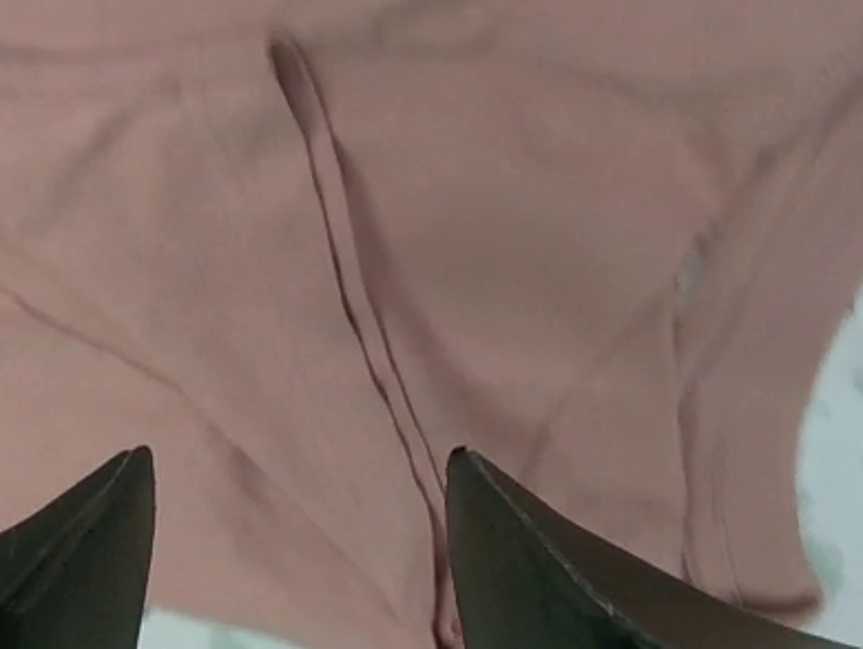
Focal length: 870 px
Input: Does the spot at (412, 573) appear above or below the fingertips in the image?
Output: Below
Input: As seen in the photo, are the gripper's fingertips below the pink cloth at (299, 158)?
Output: Yes
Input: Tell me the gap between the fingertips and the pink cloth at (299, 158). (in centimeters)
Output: Approx. 9.4 centimeters
